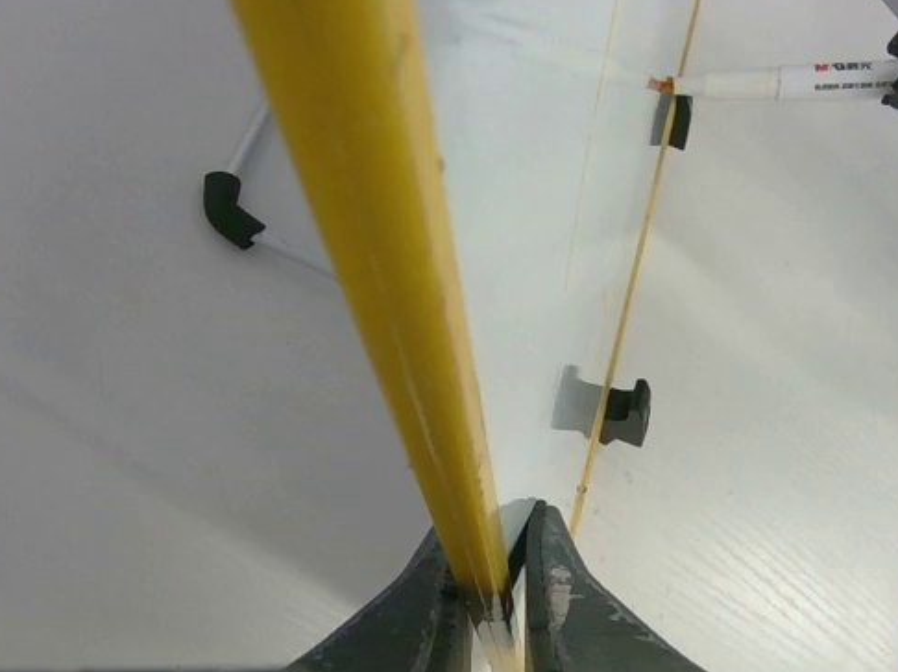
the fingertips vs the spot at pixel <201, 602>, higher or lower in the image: higher
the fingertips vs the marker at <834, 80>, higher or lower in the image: lower
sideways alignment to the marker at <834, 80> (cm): right by 9.6
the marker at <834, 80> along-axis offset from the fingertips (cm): 13.7
